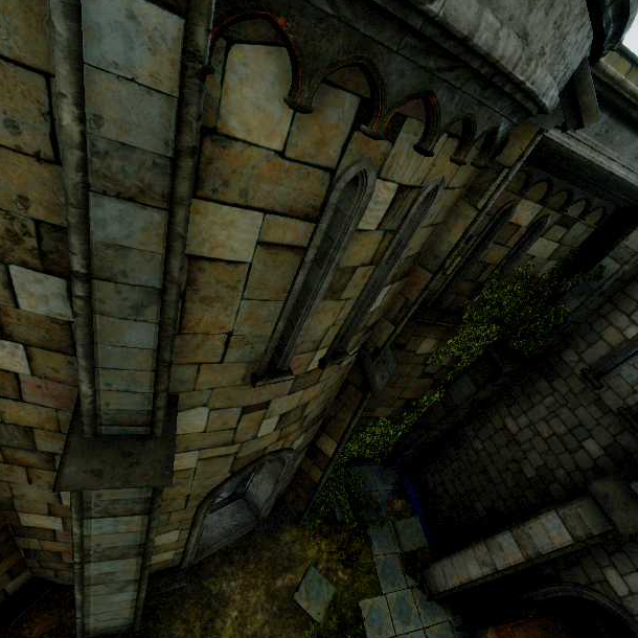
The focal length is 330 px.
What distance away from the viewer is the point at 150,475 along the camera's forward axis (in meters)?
3.48

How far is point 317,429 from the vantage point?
23.2ft

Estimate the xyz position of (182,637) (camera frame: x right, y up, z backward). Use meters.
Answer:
(-2.70, -6.32, -6.54)

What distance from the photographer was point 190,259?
2568 millimetres

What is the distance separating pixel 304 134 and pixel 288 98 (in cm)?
27

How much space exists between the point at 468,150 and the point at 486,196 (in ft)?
4.06

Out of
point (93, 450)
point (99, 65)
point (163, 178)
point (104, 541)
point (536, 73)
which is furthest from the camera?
point (104, 541)

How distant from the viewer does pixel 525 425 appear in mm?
8019

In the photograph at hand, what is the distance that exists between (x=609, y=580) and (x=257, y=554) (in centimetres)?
725

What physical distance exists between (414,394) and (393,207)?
7480 millimetres

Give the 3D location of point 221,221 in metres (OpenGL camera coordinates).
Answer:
(-0.70, 0.70, -2.43)

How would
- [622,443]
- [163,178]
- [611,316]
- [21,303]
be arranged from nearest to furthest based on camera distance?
[163,178] → [21,303] → [622,443] → [611,316]

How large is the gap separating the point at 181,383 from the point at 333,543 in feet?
24.6

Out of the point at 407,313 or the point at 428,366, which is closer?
the point at 407,313

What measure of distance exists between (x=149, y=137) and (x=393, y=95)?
1.51 meters

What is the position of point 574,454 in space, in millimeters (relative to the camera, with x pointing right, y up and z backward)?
(5421, -2874, -7024)

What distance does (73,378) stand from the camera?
3.19m

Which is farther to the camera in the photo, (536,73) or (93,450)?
(93,450)

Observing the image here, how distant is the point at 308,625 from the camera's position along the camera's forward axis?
24.2 feet

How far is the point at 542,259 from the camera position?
7176 millimetres

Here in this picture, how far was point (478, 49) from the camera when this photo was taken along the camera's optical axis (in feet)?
6.59

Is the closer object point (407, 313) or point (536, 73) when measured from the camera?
point (536, 73)

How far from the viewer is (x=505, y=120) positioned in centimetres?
314
